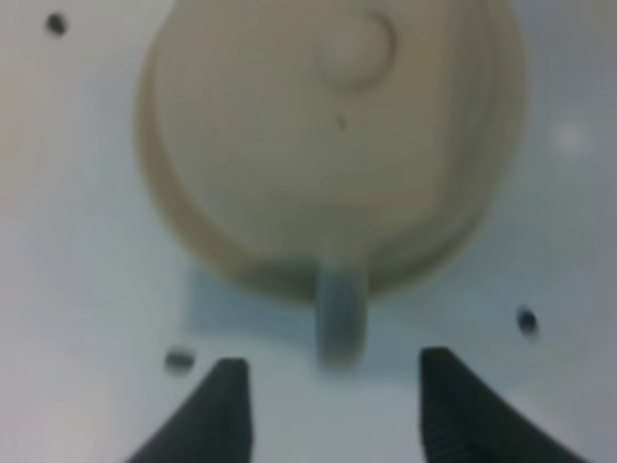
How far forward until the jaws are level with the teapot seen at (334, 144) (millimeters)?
94 mm more.
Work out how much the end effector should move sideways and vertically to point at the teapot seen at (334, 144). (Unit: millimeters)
Move 8 mm to the right and 25 mm up to align with the teapot seen at (334, 144).
